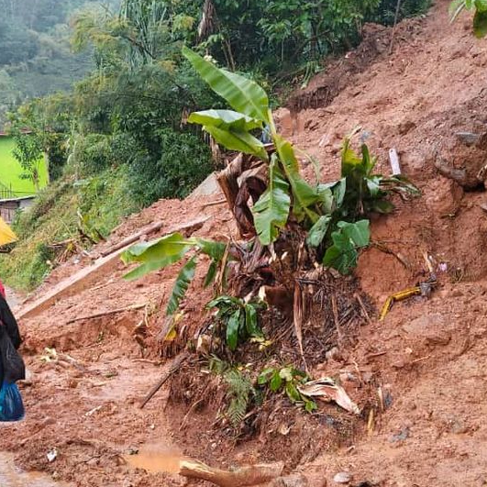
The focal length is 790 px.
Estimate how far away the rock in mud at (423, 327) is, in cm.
591.4
